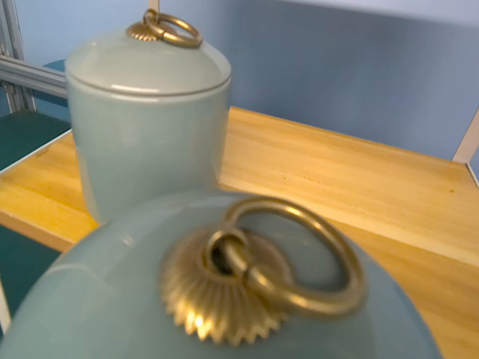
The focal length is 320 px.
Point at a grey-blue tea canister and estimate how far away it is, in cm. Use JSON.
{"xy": [146, 77], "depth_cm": 13.3}
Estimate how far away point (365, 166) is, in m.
0.25
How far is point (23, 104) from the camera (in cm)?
63.7
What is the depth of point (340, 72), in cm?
41.3
